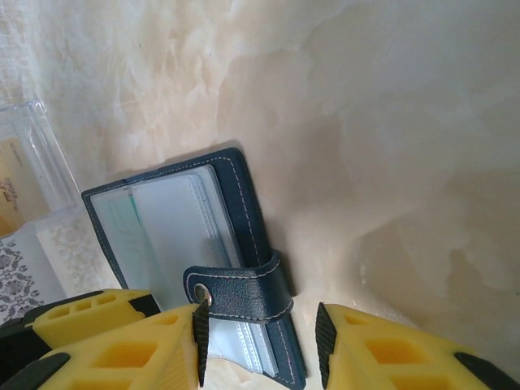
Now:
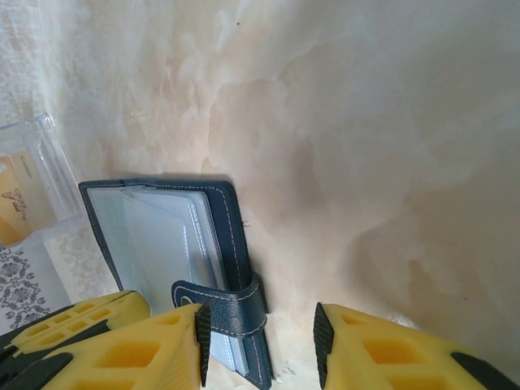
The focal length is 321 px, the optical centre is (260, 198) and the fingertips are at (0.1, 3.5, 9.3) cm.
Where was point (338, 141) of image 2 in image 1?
[371, 117]
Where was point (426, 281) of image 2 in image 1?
[469, 273]
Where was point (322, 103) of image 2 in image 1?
[353, 74]
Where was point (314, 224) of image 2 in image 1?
[339, 209]
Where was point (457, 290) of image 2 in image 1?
[507, 283]
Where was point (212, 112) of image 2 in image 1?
[222, 89]
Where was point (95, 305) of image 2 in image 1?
[92, 299]
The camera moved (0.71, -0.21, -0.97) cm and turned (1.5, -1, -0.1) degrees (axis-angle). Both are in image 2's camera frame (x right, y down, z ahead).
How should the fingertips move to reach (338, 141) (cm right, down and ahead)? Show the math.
In image 1: (371, 117)
Lens distortion: small
Corrected for the turn = (371, 117) rotated by (-1.5, 1, 0.1) degrees = (377, 126)
Parallax in x = 377 - 338 = 39 px
Pixels from centre = 377 - 260 = 117 px
Depth = (focal length * move right - pixels from centre * move ahead) / parallax = (321 * 0.71 - 117 * (-0.97)) / 39 = (227.91 - (-113.49)) / 39 = 341.4 / 39 = 8.8 cm
Right of the camera = (x - centre x) * depth / focal length = (338 - 260) * 8.8 / 321 = 2.1 cm
Down from the camera = (y - centre y) * depth / focal length = (141 - 198) * 8.8 / 321 = -1.6 cm
Offset = (right, down, depth) - fingertips = (2.1, -1.6, 8.8) - (0.1, 3.5, 9.3) = (2.0, -5.1, -0.5) cm
Is that point where the fingertips would close? no
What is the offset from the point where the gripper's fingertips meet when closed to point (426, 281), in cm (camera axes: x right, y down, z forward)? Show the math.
In image 1: (469, 273)
Lens distortion: small
Corrected for the turn = (469, 273) rotated by (-1.5, 1, 0.1) degrees = (478, 283)
Parallax in x = 478 - 426 = 52 px
Pixels from centre = 478 - 260 = 218 px
Depth = (focal length * move right - pixels from centre * move ahead) / parallax = (321 * 0.71 - 218 * (-0.97)) / 52 = (227.91 - (-211.46)) / 52 = 439.37 / 52 = 8.4 cm
Right of the camera = (x - centre x) * depth / focal length = (426 - 260) * 8.4 / 321 = 4.3 cm
Down from the camera = (y - centre y) * depth / focal length = (281 - 198) * 8.4 / 321 = 2.2 cm
Offset = (right, down, depth) - fingertips = (4.3, 2.2, 8.4) - (0.1, 3.5, 9.3) = (4.2, -1.3, -0.9) cm
Is that point where the fingertips would close? maybe
